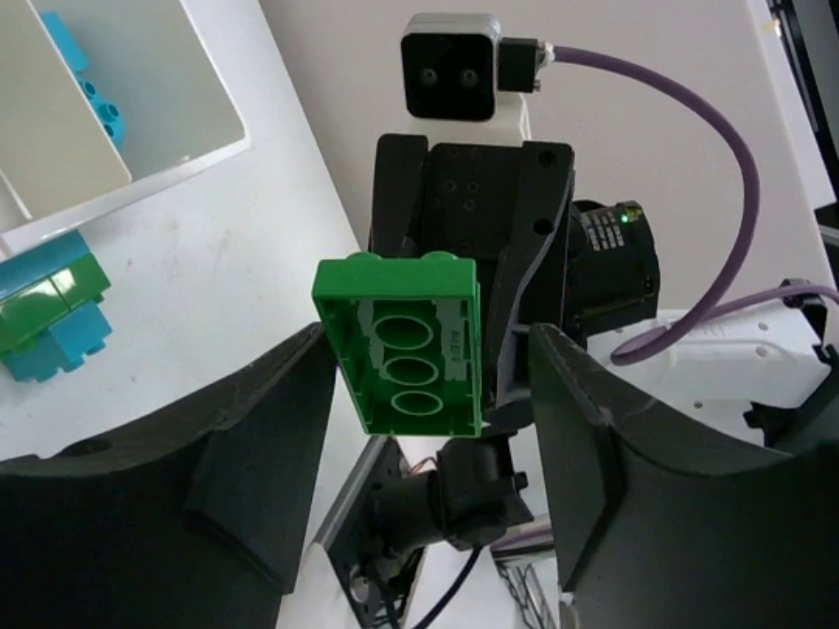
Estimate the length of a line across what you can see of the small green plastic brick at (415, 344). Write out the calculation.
Real size ≈ 3.2 cm
Opposite edges: (332, 346), (478, 343)
Size in pixels = √((478 - 332)² + (346 - 343)²) = 146 px
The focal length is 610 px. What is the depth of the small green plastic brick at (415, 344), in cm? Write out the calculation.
Depth = focal length × real size / size in pixels = 610 × 3.2 / 146 = 13.4 cm
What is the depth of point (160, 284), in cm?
38.7
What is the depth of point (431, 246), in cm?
25.4
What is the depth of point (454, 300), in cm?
12.2
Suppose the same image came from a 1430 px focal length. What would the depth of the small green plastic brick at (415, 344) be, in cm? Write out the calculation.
Depth = focal length × real size / size in pixels = 1430 × 3.2 / 146 = 31.3 cm
